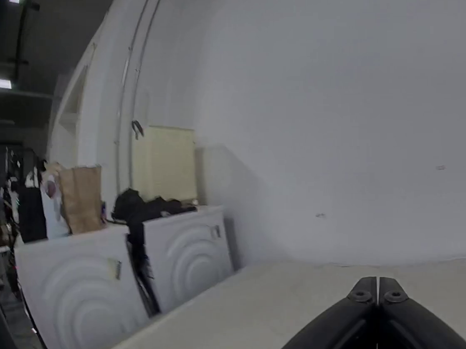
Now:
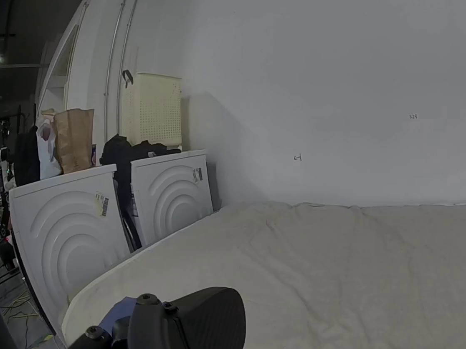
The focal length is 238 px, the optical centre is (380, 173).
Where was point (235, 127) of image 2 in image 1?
[253, 182]
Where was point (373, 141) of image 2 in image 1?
[399, 196]
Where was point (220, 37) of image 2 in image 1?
[232, 86]
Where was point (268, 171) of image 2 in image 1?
[289, 228]
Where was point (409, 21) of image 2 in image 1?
[428, 65]
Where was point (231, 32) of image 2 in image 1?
[242, 81]
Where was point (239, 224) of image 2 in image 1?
[264, 291]
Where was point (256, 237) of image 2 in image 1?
[284, 309]
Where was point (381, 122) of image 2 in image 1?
[407, 176]
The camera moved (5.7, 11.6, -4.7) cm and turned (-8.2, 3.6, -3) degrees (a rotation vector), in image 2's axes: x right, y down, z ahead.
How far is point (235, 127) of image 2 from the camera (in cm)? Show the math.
Same point in image 1: (253, 182)
Lens distortion: too large to triangulate
Depth ≈ 128.1 cm
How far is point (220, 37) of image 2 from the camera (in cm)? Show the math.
Same point in image 1: (232, 86)
Lens distortion: too large to triangulate
Depth ≈ 118.9 cm
